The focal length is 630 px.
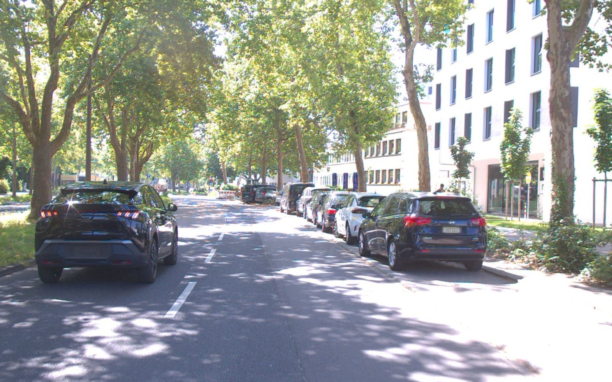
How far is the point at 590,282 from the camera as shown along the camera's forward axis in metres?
10.1

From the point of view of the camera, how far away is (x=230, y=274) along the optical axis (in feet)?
36.6

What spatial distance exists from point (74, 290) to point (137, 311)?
2092 mm

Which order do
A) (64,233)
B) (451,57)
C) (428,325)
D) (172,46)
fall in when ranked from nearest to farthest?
(428,325)
(64,233)
(172,46)
(451,57)

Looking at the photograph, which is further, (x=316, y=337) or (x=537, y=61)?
(x=537, y=61)

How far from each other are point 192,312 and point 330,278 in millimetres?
3622

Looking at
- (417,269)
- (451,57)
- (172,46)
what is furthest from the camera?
(451,57)

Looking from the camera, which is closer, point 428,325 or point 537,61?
point 428,325

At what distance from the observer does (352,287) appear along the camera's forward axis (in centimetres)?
972

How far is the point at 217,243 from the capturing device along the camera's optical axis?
1793 centimetres

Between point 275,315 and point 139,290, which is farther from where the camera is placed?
point 139,290

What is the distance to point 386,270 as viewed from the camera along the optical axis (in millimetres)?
11939

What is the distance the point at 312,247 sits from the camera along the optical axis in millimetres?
16792

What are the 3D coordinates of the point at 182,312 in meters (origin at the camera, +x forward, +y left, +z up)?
(7.59, 1.50, -1.41)

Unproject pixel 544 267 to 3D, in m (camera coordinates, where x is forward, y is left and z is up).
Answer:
(11.87, -4.45, -1.36)

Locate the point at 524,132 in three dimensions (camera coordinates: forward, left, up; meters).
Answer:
(30.60, -10.54, 2.69)

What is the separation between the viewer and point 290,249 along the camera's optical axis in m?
15.9

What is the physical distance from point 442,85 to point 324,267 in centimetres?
4066

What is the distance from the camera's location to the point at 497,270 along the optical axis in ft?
38.9

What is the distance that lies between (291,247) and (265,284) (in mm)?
6549

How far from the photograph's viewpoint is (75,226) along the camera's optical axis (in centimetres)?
907

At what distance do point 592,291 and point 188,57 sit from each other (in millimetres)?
19431

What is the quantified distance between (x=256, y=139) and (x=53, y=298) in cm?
5460
